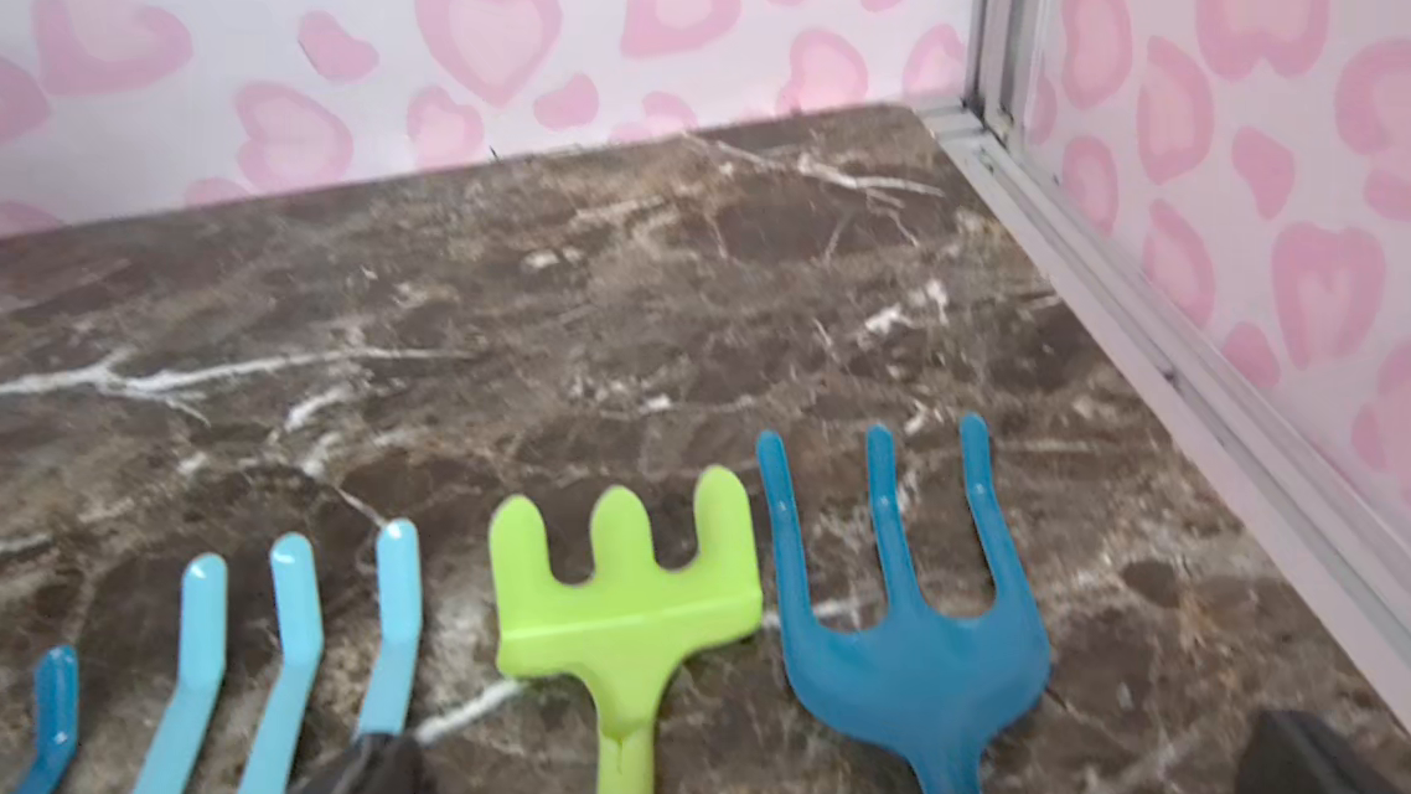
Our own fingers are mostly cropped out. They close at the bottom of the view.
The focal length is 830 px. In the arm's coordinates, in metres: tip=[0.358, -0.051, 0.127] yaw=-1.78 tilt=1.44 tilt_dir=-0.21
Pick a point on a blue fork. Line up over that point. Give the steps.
Blue fork: pixel (924, 682)
Going straight down, the gripper lands: below the image
Offset right in the image ~ 0.019 m
Offset up in the image ~ 0.078 m
Image right, in the arm's axes = (cos(yaw), sin(yaw)) = (cos(-1.78), sin(-1.78)) = (-0.208, -0.978)
Image up, in the arm's axes = (-sin(yaw), cos(yaw)) = (0.978, -0.208)
Move = offset right * image right + offset up * image up = 0.019 * (-0.208, -0.978) + 0.078 * (0.978, -0.208) = (0.072, -0.035) m
Target = tip + move = (0.358, -0.051) + (0.072, -0.035) = (0.430, -0.086) m
Length of the move = sqrt(0.072**2 + (-0.035)**2) = 0.080 m
Lined up to begin with (within 0.02 m)? 0.080 >= 0.02, so no
